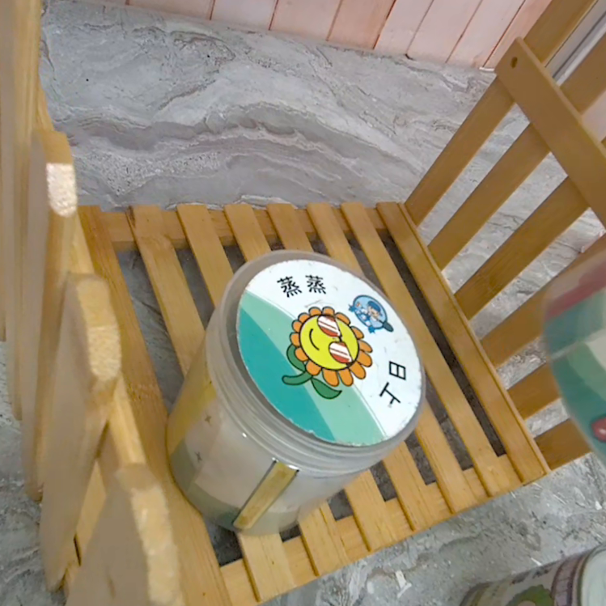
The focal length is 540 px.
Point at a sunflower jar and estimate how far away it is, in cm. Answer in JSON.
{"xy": [303, 387], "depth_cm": 18.2}
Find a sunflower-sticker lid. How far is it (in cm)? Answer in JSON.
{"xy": [325, 344], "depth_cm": 19.4}
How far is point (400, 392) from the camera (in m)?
0.197
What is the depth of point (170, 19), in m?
0.438
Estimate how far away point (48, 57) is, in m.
0.364
